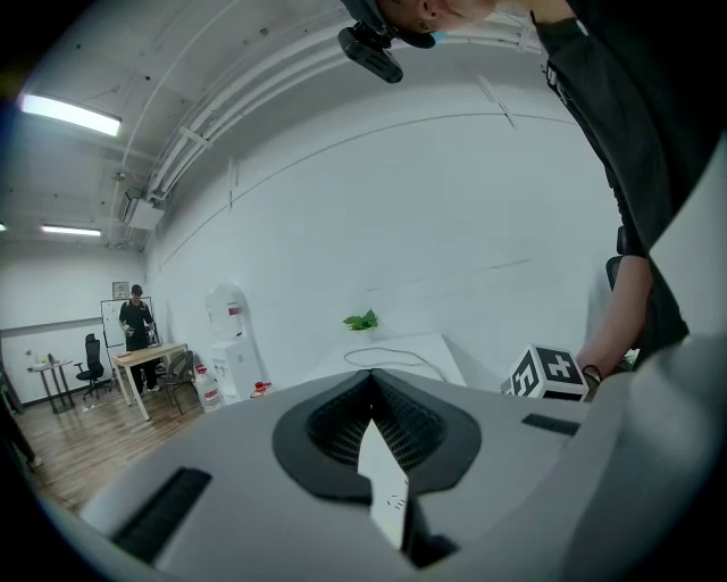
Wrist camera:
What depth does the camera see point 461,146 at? 0.855 meters
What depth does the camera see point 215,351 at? 1.069 meters
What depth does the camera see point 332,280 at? 1.105 meters
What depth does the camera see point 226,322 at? 1.170 meters
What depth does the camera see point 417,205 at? 0.954 meters
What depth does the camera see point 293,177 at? 1.173 meters
